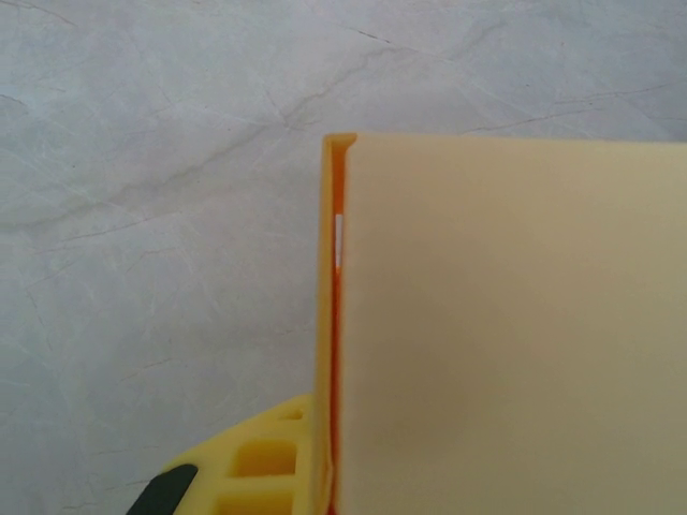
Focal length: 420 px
**Range to point <193, 279>? Use centimeters.**
About 15.0 cm

**What's the length of the vector from point <193, 279> to point <79, 391>? Use centimeters.**
About 5.0 cm

**Check whether the distance from the camera to point <593, 222> is below 2 cm.**
No

